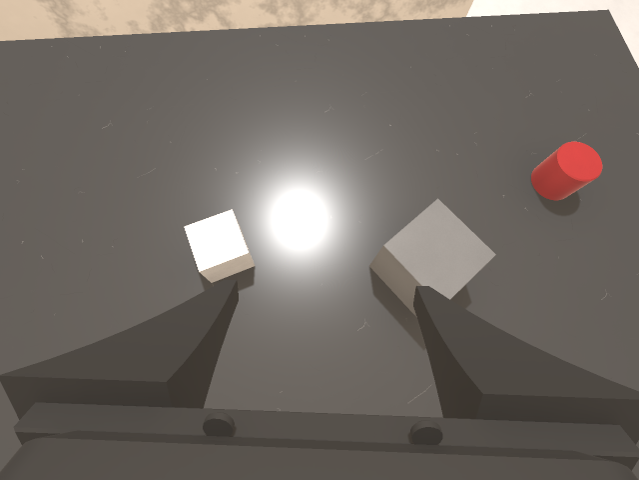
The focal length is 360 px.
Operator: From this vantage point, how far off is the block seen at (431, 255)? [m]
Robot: about 0.223 m
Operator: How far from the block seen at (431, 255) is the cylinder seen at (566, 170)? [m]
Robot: about 0.137 m
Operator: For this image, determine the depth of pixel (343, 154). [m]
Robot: about 0.302 m
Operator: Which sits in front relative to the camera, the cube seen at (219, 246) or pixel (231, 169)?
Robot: the cube seen at (219, 246)
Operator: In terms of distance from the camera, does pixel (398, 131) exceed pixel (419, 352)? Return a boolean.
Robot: true
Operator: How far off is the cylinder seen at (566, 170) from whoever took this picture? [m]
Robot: about 0.267 m
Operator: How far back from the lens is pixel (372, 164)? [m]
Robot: about 0.300 m
